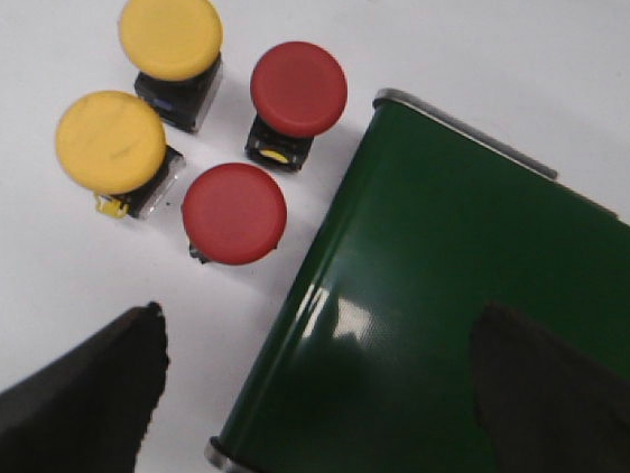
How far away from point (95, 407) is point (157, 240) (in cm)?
18.8

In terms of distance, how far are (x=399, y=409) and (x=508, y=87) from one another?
0.194m

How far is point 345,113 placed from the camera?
291 millimetres

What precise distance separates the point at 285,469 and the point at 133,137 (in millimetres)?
132

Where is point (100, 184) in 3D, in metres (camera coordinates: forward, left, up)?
(0.199, 0.077, 0.019)

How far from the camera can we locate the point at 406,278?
217 millimetres

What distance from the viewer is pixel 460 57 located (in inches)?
12.03

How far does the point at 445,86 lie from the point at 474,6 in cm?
5.3

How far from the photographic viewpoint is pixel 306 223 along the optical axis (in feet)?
0.922

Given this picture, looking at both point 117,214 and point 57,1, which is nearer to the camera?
point 117,214

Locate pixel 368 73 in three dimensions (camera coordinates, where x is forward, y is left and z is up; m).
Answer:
(0.296, -0.029, 0.089)

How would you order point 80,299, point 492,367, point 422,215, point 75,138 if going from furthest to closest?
point 80,299 > point 422,215 > point 75,138 > point 492,367

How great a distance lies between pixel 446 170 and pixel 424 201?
0.016 metres

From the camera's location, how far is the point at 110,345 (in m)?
0.096

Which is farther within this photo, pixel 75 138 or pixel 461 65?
pixel 461 65

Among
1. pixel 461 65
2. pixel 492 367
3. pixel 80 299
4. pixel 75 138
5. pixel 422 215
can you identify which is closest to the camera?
pixel 492 367

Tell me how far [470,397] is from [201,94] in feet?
0.563

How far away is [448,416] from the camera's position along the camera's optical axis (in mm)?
214

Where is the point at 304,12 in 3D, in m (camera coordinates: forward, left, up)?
(0.294, 0.006, 0.121)

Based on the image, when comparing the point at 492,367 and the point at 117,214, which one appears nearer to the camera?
the point at 492,367

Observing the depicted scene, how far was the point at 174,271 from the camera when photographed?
270 millimetres

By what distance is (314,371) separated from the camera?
20.8 centimetres

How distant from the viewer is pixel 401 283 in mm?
216
